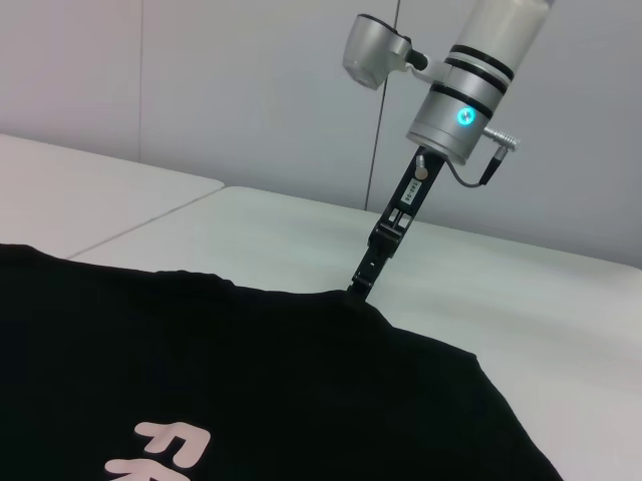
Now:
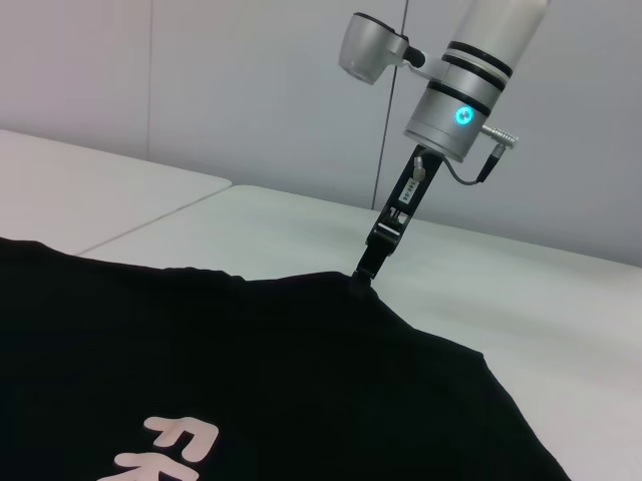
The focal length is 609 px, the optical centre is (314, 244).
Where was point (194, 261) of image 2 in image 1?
[185, 263]
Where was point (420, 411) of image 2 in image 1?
[413, 413]
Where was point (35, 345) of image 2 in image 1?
[25, 350]
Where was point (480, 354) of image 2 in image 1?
[474, 355]
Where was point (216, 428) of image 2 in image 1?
[208, 433]
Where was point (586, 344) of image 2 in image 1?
[578, 344]
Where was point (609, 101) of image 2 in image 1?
[600, 102]
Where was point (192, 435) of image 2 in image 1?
[183, 440]
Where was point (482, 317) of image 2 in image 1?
[474, 318]
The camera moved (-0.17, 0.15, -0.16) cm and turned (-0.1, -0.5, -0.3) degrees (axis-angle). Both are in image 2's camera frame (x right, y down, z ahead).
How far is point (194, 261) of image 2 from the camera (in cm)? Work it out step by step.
Match in image 1: (185, 263)
Lens distortion: small
Corrected for the turn = (185, 263) rotated by (0.1, 0.5, 0.3) degrees = (190, 261)
Disparity in x = 190 - 194 = -4 px, too small to triangulate
Depth by eye: about 61.6 cm
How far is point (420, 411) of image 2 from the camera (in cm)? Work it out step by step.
Match in image 1: (413, 413)
Lens distortion: small
Corrected for the turn = (413, 413) rotated by (0.1, 0.5, 0.3) degrees = (418, 413)
Disparity in x = 418 - 420 = -2 px, too small to triangulate
Depth by eye: about 41.0 cm
